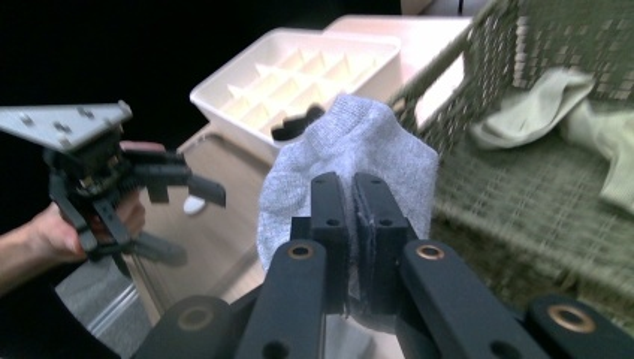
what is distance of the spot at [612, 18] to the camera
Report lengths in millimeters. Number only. 270
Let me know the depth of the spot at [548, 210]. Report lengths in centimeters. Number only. 25.8
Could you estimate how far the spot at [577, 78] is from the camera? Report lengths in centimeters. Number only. 27.5
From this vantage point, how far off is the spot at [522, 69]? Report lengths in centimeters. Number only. 34.8
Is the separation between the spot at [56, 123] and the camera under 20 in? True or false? true
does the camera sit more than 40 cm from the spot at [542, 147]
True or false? false
